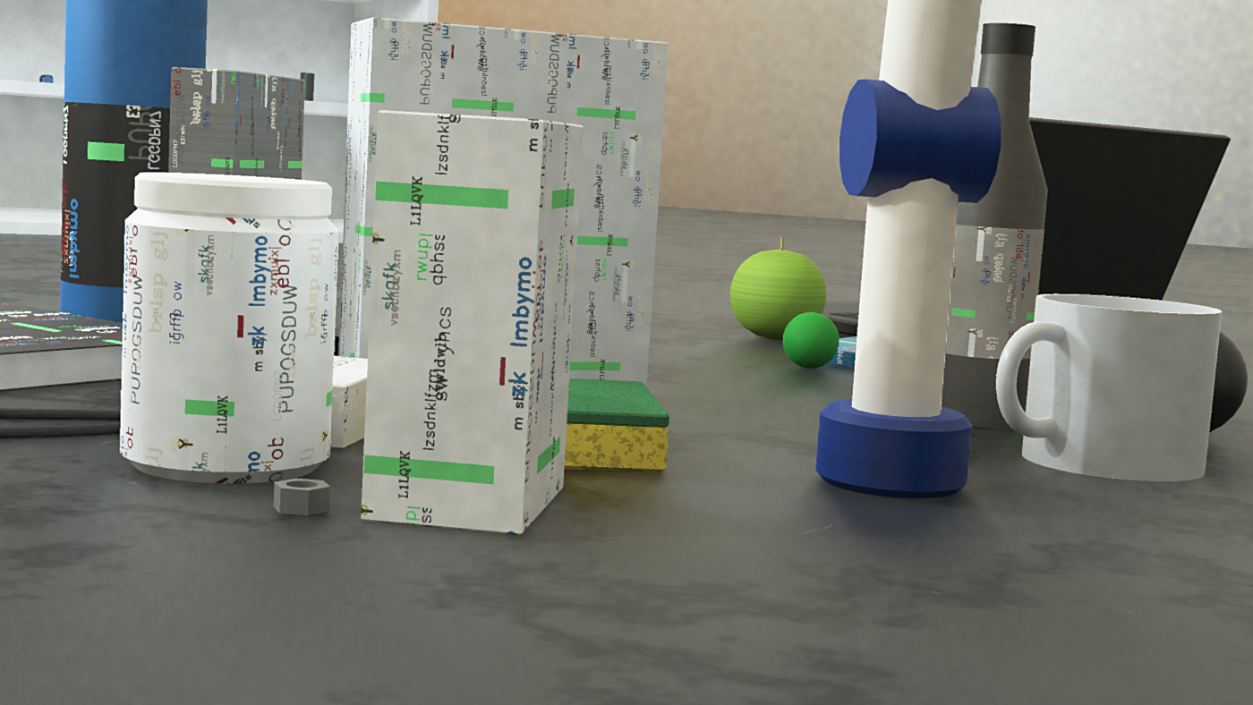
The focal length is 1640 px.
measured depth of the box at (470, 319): 24 in
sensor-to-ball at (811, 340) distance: 45 in
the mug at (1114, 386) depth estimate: 32 in
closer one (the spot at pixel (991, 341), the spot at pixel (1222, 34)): the spot at pixel (991, 341)
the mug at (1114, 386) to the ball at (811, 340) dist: 14 in
